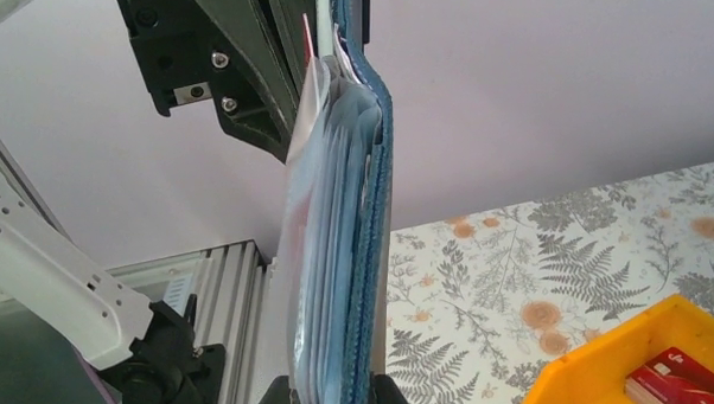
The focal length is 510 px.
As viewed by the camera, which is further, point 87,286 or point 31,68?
point 31,68

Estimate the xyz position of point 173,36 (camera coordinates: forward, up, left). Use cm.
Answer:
(19.7, 6.5, 7.2)

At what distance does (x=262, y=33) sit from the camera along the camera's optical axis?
0.176 m

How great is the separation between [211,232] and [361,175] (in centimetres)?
74.7

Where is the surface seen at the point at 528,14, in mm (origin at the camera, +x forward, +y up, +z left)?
(628, 224, -204)

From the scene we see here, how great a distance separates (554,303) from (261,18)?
1.651 feet

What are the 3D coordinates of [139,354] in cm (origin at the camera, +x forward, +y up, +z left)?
(43.8, -13.6, 19.4)

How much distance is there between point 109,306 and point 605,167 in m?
0.675

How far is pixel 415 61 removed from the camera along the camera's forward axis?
65.1cm

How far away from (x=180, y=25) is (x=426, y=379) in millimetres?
445

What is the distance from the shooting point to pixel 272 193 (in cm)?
75.6

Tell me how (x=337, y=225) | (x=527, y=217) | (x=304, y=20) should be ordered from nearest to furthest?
(x=337, y=225) < (x=304, y=20) < (x=527, y=217)

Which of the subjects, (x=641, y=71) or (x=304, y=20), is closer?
(x=304, y=20)

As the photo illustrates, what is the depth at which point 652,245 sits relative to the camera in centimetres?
61.4

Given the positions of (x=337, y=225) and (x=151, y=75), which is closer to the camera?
(x=337, y=225)

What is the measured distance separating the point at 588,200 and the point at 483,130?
0.558 feet

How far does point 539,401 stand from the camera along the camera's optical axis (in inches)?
16.92

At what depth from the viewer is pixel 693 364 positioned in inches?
17.64

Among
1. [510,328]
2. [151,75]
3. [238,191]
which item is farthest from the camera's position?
[238,191]

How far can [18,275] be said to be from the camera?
0.389 meters

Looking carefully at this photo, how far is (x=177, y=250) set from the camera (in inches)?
31.84

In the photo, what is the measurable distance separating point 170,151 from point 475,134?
0.426 meters

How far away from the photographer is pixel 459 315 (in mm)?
593
